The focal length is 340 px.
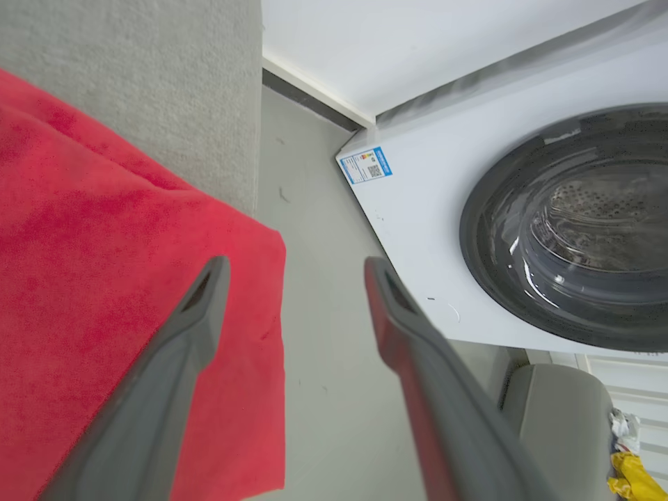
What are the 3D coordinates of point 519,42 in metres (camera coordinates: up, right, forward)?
(0.346, 0.308, 0.595)

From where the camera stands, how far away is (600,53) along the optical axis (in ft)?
1.672

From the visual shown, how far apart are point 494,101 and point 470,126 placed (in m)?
0.053

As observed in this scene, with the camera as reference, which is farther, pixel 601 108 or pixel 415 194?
pixel 415 194

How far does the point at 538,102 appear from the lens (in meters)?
0.559

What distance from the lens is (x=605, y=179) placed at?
56.8 cm

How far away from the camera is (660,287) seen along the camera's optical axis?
62.8 cm

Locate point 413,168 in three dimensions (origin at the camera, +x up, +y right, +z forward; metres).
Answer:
(0.166, 0.160, 0.717)

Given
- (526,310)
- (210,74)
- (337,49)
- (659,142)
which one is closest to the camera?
(210,74)

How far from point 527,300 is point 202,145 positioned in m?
0.755

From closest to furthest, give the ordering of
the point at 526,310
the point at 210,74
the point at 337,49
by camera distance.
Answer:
1. the point at 210,74
2. the point at 337,49
3. the point at 526,310

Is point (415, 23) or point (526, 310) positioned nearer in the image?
point (415, 23)

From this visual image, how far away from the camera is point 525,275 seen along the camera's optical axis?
28.57 inches

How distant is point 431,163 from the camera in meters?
0.695

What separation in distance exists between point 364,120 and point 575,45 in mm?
389

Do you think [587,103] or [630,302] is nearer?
[587,103]

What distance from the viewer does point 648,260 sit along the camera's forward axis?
0.614 meters

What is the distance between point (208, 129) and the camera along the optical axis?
0.641 feet

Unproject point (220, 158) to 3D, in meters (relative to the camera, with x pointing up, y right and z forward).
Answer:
(0.056, -0.069, 0.202)

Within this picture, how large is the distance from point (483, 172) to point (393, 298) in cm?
63.8

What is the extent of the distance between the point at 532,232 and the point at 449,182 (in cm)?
17.4

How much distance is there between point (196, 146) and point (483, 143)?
0.570 m

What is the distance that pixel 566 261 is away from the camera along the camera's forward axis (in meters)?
0.685
